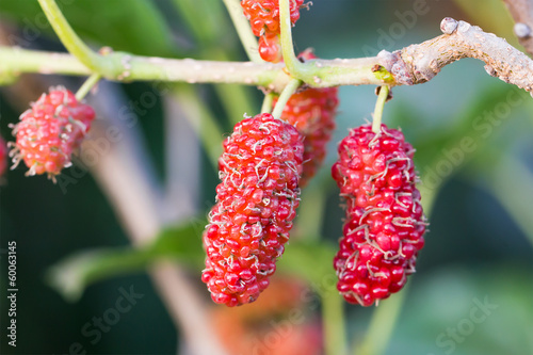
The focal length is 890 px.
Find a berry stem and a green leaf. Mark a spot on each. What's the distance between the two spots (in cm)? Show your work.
Berry stem: pixel (380, 109), depth ≈ 12.4 cm
Green leaf: pixel (126, 260), depth ≈ 20.5 cm
Gap in the image plane ≈ 5.6 cm
Depth gap = 20.5 - 12.4 = 8.1 cm
Total distance = √(gap in the image plane² + depth gap²) = √(5.6² + 8.1²) = 9.8 cm
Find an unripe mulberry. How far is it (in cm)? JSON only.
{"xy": [253, 209], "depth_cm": 11.7}
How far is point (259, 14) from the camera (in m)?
0.125
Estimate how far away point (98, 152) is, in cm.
23.0
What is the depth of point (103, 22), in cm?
18.9
